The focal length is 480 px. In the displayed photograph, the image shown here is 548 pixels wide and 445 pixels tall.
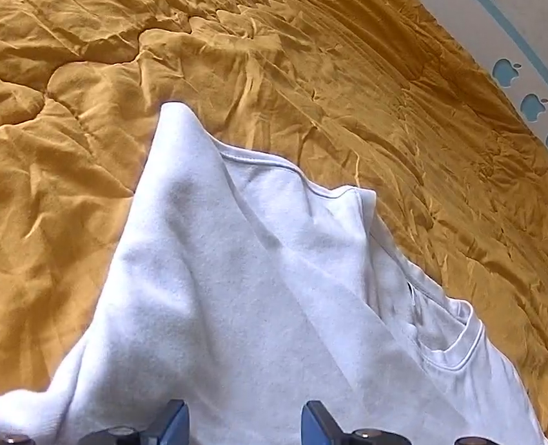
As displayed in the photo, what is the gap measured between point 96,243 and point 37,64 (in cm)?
13.3

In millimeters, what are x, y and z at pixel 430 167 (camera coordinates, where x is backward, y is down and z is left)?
(-810, -101, -273)

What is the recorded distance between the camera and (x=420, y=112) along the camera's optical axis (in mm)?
1188

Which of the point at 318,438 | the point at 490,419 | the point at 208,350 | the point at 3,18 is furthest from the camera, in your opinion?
the point at 490,419

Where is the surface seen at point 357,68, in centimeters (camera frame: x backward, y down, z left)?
(-98.9, -33.4, -17.9)

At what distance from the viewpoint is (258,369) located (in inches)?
8.15

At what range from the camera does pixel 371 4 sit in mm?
1288

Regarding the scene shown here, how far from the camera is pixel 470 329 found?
16.72 inches

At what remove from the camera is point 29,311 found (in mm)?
157

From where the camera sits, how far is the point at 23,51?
0.806 ft

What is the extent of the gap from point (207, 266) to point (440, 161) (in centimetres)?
87.4

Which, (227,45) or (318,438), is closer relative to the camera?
(318,438)

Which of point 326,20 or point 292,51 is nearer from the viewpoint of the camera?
point 292,51

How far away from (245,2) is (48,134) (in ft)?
1.934

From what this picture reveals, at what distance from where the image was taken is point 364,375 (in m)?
0.262

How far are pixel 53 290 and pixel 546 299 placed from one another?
98.8 centimetres

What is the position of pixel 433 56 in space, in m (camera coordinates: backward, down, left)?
(-1.359, -0.518, -0.485)

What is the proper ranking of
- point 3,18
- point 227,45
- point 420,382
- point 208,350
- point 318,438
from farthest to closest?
point 227,45 → point 420,382 → point 3,18 → point 208,350 → point 318,438

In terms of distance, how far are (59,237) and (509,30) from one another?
1876 mm

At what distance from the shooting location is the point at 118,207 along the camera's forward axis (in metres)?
0.227

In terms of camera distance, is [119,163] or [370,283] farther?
[370,283]

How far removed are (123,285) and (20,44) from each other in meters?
0.174

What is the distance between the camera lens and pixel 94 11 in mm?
327
